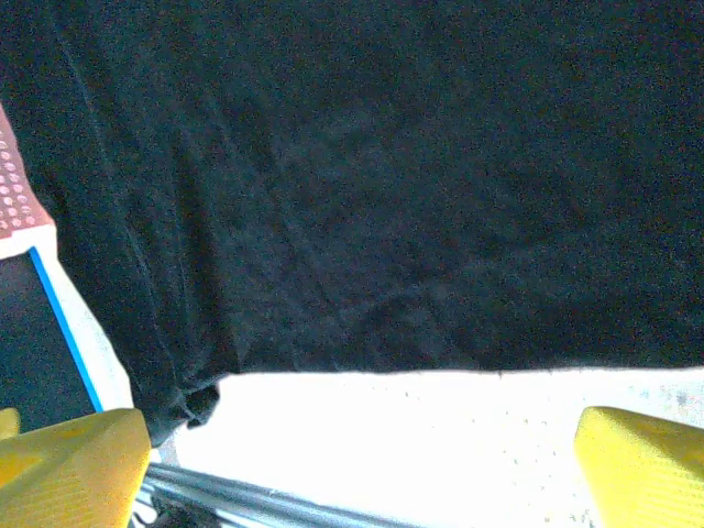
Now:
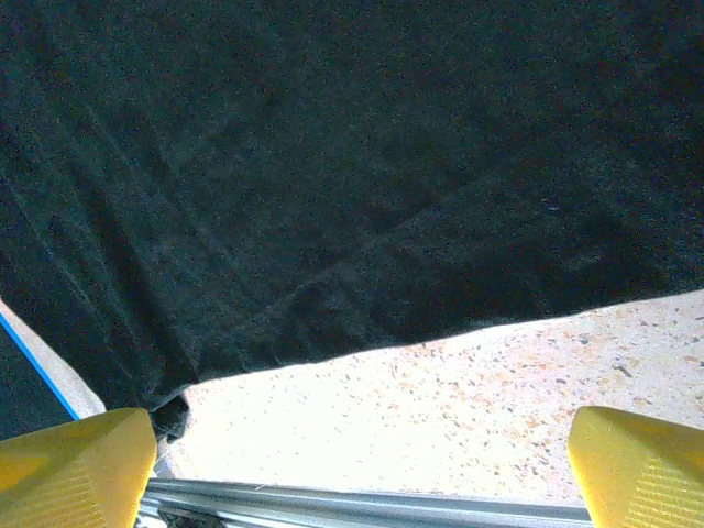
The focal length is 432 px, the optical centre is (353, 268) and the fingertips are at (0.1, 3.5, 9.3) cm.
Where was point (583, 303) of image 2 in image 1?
[695, 358]
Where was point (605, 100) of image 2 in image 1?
out of view
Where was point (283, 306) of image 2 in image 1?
[358, 312]
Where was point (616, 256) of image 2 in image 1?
out of view
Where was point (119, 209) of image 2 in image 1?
[208, 192]
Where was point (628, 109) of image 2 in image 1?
out of view
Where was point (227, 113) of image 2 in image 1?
[352, 123]
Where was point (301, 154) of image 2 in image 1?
[421, 172]
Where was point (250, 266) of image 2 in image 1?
[333, 269]
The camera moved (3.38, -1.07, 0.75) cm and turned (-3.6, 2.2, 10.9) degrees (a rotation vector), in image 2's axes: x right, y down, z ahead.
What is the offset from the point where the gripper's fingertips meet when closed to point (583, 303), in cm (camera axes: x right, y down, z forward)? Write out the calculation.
Match in image 1: (695, 358)
Lens distortion: small
Corrected for the turn = (695, 358) rotated by (3.6, -2.2, -10.9) degrees = (675, 266)
Parallax in x = 675 - 583 = 92 px
Pixels from centre = 675 - 353 = 322 px
Depth = (focal length × move right - pixels from centre × move ahead) / parallax = (432 × 3.38 - 322 × 0.75) / 92 = (1460.16 - 241.5) / 92 = 1218.66 / 92 = 13.2 cm
Right of the camera = (x - centre x) × depth / focal length = (583 - 353) × 13.2 / 432 = 7.0 cm
Down from the camera = (y - centre y) × depth / focal length = (303 - 268) × 13.2 / 432 = 1.1 cm
Offset = (right, down, depth) - fingertips = (7.0, 1.1, 13.2) - (0.1, 3.5, 9.3) = (6.9, -2.4, 3.9) cm
Between the fingers? no
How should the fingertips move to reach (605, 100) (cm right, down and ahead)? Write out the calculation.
Match in image 1: out of view, so can't triangulate
Depth ≈ 10.9 cm
Right of the camera = (x - centre x) × depth / focal length = (605 - 353) × 10.9 / 432 = 6.4 cm
Down from the camera = (y - centre y) × depth / focal length = (100 - 268) × 10.9 / 432 = -4.2 cm
Offset = (right, down, depth) - fingertips = (6.4, -4.2, 10.9) - (0.1, 3.5, 9.3) = (6.3, -7.7, 1.6) cm
Between the fingers? no
